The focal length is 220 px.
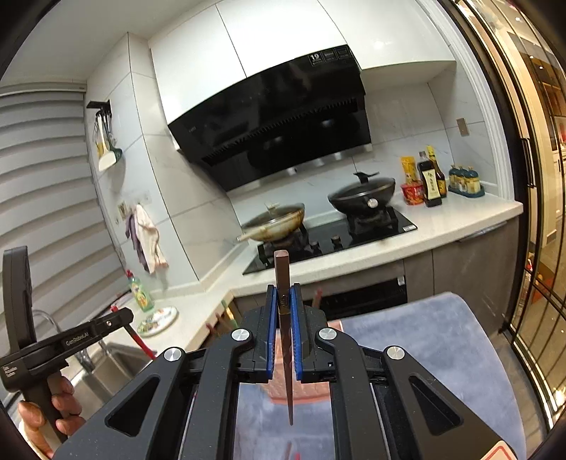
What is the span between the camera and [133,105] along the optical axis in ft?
2.239

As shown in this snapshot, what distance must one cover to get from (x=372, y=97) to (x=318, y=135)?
0.440 m

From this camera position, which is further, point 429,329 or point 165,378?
point 429,329

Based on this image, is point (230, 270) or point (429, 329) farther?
point (230, 270)

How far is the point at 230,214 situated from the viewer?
132.8cm

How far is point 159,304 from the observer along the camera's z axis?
920mm

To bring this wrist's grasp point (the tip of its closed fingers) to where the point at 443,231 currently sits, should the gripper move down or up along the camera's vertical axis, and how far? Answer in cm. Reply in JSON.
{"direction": "up", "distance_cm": 5.8}

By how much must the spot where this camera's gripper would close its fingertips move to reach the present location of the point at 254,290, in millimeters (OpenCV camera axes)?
(-116, 167, 699)

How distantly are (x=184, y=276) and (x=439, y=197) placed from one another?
4.079 feet

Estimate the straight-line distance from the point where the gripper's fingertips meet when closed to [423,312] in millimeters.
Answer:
472

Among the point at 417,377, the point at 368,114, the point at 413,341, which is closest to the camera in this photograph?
the point at 417,377

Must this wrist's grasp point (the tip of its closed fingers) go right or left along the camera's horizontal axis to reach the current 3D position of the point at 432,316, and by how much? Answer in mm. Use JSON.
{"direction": "right", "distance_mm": 345}

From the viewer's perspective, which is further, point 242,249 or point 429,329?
point 242,249

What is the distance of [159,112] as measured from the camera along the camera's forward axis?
0.834m

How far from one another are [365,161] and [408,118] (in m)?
0.392

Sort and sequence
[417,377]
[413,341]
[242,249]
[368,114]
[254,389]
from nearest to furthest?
[417,377]
[413,341]
[254,389]
[368,114]
[242,249]

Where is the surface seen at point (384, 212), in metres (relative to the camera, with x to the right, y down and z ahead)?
(0.471, -0.121, 0.953)

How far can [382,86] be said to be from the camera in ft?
3.008

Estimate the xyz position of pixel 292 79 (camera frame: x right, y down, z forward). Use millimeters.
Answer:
(35, -644, 721)

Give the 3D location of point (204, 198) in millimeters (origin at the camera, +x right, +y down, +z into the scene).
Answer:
(-422, -209, 1095)

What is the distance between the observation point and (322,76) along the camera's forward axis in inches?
27.59

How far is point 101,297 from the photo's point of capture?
0.804 meters

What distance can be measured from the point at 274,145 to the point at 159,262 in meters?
0.801

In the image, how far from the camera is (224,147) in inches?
37.87

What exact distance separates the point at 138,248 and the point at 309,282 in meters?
0.763

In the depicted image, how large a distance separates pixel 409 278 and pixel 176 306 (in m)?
0.952

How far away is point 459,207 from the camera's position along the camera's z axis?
2.410 ft
